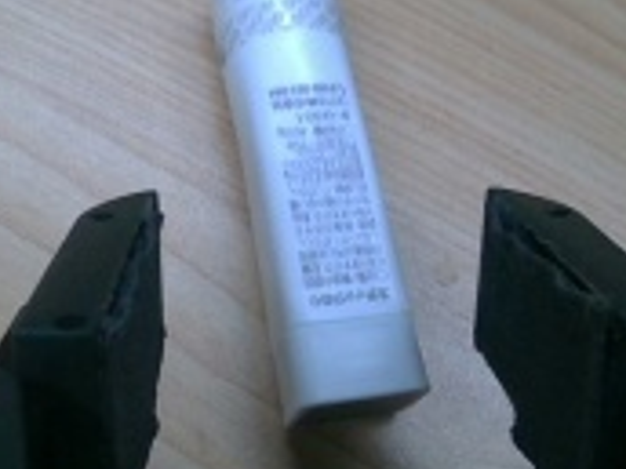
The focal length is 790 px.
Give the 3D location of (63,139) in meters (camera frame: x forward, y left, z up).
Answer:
(0.145, 0.047, 0.018)

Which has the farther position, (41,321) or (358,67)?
(358,67)

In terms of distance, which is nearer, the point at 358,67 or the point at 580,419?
the point at 580,419

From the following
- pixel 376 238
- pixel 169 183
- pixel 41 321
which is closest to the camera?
pixel 41 321

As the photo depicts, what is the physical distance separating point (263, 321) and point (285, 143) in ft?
0.103

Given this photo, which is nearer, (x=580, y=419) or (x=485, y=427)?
(x=580, y=419)

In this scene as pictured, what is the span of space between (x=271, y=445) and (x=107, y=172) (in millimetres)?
57

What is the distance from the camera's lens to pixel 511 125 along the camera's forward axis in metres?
0.162

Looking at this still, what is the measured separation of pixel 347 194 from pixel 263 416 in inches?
1.52

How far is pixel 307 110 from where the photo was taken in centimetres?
12.9

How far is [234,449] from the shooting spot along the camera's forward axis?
0.417ft

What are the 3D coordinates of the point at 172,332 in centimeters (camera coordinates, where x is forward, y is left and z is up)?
(13.3, 2.4, -1.6)

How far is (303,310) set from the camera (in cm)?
11.7

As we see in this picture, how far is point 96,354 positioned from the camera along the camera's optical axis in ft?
0.229

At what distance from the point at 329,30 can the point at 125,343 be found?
0.079 meters

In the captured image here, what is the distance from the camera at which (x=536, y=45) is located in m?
0.172

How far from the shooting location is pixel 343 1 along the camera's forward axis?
16.9 centimetres

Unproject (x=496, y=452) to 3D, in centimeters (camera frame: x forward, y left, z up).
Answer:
(13.4, -3.0, -3.6)

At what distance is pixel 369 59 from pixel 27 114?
6.9 centimetres

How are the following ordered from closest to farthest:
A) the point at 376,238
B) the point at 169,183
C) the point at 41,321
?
the point at 41,321, the point at 376,238, the point at 169,183

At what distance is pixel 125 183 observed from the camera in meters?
0.143

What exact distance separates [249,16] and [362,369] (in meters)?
0.063

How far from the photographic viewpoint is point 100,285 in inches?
3.06
